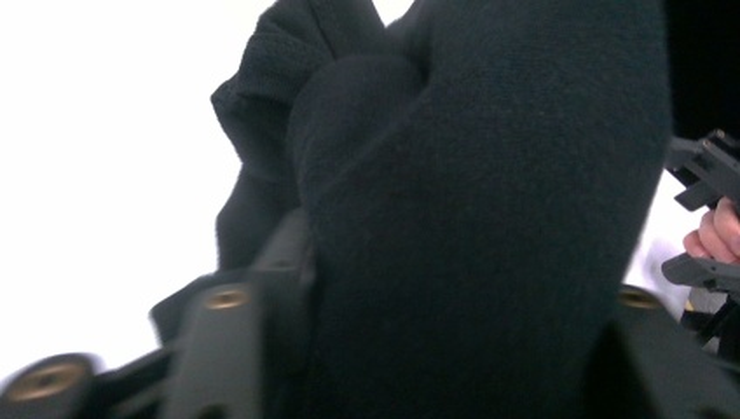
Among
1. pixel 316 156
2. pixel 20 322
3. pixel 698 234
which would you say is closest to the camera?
pixel 316 156

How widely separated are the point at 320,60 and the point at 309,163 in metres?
0.052

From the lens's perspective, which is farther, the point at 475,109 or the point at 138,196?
the point at 138,196

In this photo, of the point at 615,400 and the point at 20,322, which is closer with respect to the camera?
the point at 615,400

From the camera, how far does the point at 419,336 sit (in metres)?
0.066

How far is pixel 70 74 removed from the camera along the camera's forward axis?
0.852ft

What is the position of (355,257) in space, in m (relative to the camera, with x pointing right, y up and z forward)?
(-0.003, -0.009, 0.070)

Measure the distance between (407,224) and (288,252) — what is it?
0.104 feet

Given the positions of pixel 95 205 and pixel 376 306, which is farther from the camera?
pixel 95 205

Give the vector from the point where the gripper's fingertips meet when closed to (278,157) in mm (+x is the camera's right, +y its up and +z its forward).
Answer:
(-45, 27, 33)

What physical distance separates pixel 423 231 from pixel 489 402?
3.2 centimetres

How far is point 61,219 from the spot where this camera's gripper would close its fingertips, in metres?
0.217

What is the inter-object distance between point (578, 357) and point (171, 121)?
11.24 inches

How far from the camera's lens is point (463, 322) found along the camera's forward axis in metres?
0.063

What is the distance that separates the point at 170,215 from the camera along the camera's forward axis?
24.0 cm

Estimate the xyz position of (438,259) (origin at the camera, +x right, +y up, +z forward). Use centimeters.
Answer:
(1.1, -0.8, 6.3)

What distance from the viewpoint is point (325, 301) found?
0.074 m

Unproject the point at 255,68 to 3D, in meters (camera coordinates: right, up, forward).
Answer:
(-0.038, 0.047, 0.125)

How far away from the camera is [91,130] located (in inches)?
9.76

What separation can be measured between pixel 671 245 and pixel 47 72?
57.6 centimetres

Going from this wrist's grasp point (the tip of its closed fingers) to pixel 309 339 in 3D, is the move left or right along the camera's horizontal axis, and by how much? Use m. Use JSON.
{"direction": "left", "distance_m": 0.021}

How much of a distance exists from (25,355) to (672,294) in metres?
0.511

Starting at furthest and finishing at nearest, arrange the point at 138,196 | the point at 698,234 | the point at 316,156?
the point at 698,234 → the point at 138,196 → the point at 316,156

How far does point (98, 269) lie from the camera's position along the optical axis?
21.4 centimetres

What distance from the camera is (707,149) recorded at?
0.898 ft

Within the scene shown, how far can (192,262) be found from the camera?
23.2 cm

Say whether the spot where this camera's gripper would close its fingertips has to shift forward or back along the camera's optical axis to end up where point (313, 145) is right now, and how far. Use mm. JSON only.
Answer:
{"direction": "back", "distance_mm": 23}
